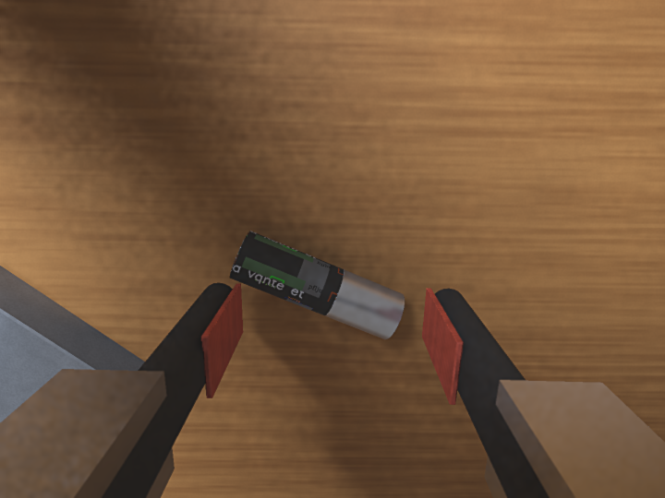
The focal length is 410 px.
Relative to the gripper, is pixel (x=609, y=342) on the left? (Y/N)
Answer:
N
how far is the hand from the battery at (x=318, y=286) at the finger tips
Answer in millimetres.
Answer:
Around 11 mm to the battery at (x=318, y=286).
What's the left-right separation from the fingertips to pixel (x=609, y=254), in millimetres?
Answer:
Estimate: 120 mm to the right.
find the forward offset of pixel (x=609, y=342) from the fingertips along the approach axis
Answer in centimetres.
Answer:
I'd say 2.8 cm.
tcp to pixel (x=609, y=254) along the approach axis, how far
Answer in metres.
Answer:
0.027 m or so.
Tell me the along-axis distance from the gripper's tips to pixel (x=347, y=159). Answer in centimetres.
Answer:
2.4 cm forward.
